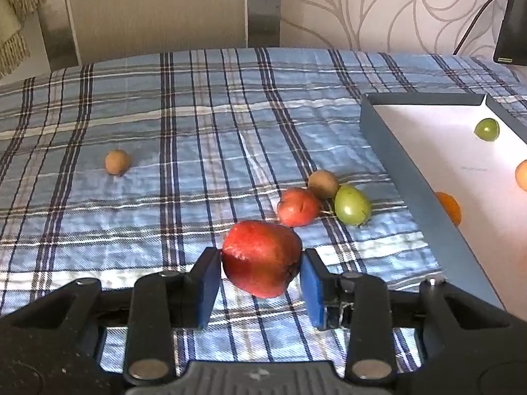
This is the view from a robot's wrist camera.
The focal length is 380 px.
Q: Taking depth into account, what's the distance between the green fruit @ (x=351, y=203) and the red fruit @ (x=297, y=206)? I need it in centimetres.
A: 4.3
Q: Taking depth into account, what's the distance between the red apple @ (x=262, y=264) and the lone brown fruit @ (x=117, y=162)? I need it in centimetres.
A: 23.5
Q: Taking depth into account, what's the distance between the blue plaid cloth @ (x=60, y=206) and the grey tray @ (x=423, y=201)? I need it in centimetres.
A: 30.4
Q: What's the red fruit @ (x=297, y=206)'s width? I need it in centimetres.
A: 3.5
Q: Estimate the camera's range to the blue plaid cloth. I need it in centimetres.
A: 30.2
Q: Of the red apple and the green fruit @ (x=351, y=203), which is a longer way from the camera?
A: green fruit
